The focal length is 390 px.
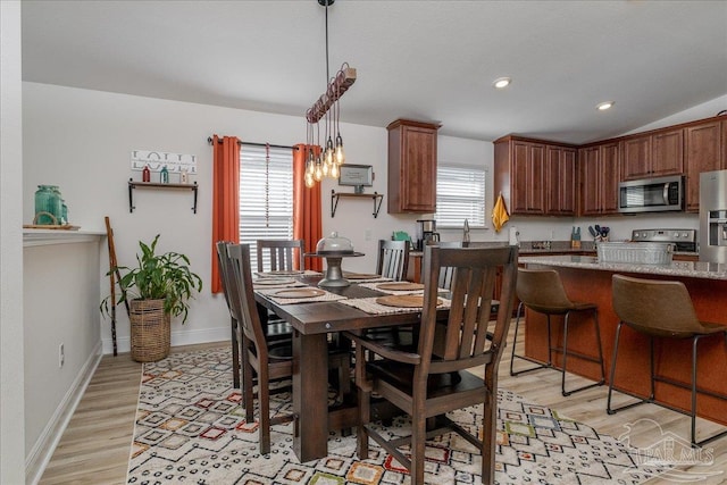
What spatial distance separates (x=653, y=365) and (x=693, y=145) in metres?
3.38

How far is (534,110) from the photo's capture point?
464 cm

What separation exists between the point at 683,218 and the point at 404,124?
377 centimetres

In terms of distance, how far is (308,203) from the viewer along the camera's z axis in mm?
4324

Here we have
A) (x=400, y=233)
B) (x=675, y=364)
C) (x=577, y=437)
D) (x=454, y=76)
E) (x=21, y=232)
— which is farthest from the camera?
(x=400, y=233)

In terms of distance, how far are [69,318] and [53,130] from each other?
1945 mm

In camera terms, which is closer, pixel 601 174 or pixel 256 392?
pixel 256 392

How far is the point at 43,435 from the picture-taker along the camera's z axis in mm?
1931

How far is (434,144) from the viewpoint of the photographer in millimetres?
4824

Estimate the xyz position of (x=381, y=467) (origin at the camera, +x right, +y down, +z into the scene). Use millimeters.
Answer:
(84, 1075, 1854)

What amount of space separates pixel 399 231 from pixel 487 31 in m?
2.48

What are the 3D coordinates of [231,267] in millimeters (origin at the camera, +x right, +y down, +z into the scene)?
(-701, 132, 2053)

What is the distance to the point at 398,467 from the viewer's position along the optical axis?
185 centimetres

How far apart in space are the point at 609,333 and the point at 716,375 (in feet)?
2.19

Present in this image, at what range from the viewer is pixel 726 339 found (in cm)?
223

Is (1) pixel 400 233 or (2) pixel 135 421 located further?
(1) pixel 400 233

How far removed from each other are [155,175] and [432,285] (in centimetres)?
340

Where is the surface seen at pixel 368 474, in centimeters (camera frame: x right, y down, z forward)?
(2, 108, 180)

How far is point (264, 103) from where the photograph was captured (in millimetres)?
4039

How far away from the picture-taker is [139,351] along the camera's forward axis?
3.38 m

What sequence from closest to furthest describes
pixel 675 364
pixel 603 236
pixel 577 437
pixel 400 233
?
pixel 577 437, pixel 675 364, pixel 400 233, pixel 603 236

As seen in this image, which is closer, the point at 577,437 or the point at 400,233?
the point at 577,437

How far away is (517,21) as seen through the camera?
301 centimetres
